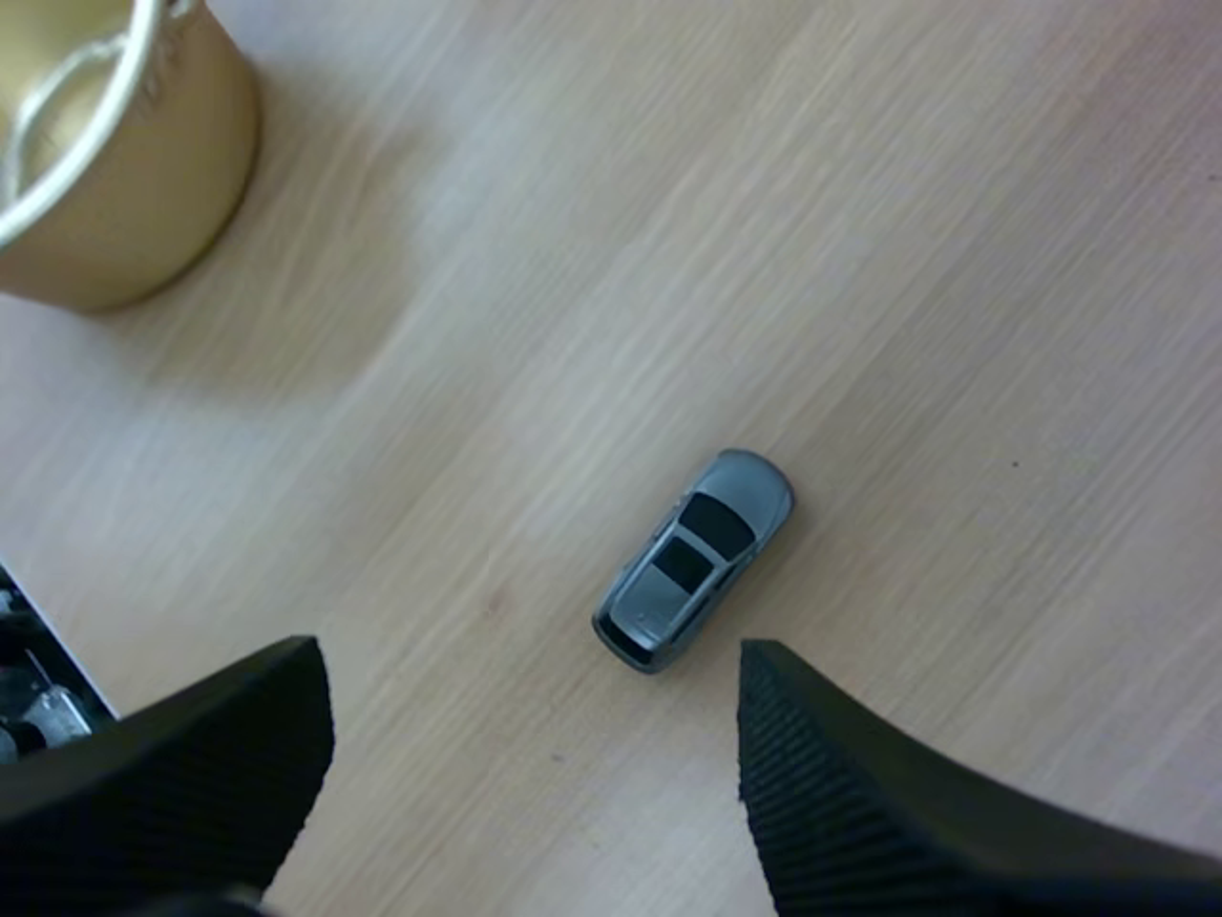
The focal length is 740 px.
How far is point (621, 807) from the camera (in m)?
0.21
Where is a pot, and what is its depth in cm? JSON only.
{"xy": [119, 155], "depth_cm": 22.5}
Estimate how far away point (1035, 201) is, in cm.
20.9
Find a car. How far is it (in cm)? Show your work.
Pixel: (694, 556)
Edge pixels: (617, 656), (768, 462)
Apparent span = √((768 − 617)² + (656 − 462)²) = 246 px
True span ≈ 6.7 cm
Distance from the camera = focal length × true span ÷ apparent span = 740 × 6.7 ÷ 246 = 20.2 cm
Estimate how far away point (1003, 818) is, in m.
0.06
